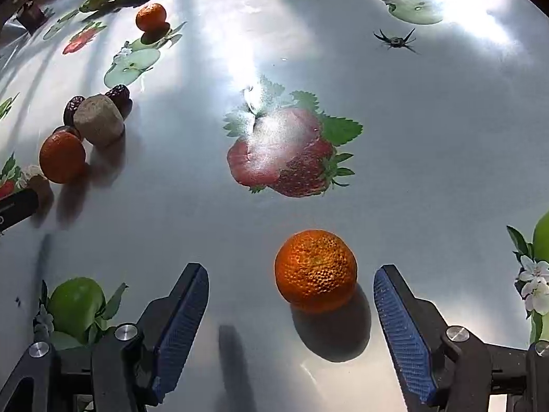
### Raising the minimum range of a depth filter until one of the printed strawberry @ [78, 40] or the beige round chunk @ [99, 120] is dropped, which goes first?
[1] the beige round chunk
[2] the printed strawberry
1

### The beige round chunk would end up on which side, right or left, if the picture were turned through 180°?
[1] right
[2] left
1

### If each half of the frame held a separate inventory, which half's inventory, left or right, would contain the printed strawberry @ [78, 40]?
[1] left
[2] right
1

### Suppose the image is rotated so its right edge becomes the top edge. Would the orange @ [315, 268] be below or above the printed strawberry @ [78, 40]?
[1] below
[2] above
2

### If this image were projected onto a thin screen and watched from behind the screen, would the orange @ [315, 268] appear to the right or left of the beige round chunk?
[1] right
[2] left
2

